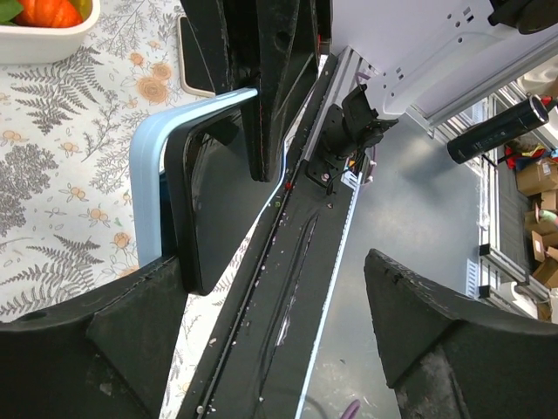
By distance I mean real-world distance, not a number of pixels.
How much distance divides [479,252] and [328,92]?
0.523m

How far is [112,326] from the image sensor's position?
8.0cm

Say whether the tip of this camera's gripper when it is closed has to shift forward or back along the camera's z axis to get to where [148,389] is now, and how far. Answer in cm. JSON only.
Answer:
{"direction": "back", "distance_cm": 4.7}

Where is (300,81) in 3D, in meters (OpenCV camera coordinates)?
(0.012, -0.078, 0.203)

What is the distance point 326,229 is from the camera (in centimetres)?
58.8

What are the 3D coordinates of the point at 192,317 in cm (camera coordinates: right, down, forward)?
(-11.2, 13.3, 43.2)

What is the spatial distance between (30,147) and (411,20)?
29.51 inches

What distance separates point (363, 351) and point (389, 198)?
0.311 m

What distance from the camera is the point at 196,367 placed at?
41.5cm

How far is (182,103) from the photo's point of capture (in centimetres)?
53.0

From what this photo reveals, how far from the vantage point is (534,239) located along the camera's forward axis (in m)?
2.621

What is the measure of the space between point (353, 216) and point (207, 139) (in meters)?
0.528

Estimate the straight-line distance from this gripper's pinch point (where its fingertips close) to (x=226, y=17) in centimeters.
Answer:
11.3

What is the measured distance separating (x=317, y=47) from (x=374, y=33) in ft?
2.258

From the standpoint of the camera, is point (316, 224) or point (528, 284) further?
point (528, 284)

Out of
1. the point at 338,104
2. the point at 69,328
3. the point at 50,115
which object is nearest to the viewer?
the point at 69,328

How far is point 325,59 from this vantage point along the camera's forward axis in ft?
2.526

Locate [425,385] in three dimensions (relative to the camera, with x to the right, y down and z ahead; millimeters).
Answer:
(37, 44, 86)

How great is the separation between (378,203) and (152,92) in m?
0.457

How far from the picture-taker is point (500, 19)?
1.210 ft

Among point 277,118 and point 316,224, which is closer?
point 277,118

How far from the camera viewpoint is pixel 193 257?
5.12 inches

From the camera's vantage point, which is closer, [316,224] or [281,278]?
[281,278]

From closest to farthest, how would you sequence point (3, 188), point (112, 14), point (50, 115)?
point (3, 188)
point (50, 115)
point (112, 14)

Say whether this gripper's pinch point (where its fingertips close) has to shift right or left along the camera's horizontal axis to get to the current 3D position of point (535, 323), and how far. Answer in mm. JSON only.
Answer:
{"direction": "right", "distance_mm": 57}

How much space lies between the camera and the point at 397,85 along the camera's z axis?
48.6 cm

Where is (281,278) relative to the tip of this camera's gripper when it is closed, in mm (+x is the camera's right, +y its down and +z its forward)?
(3, 80, 364)
